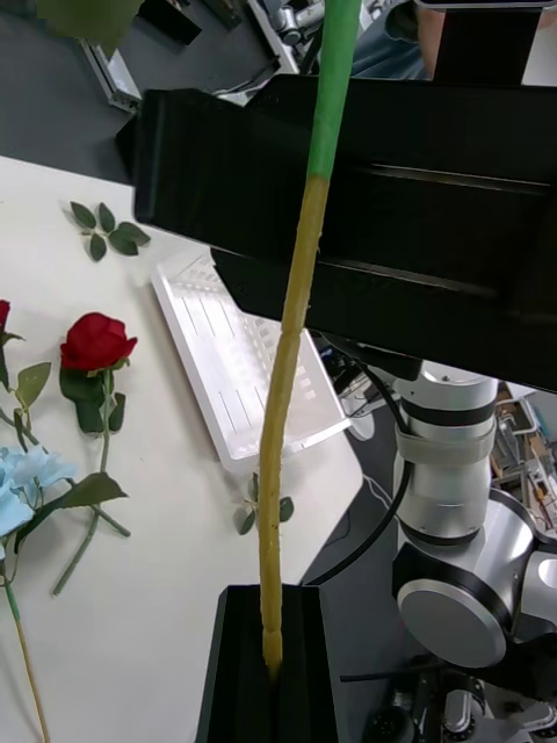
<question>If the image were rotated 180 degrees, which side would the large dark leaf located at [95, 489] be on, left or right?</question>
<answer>Right</answer>
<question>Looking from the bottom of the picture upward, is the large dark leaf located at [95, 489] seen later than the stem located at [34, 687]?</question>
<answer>Yes</answer>
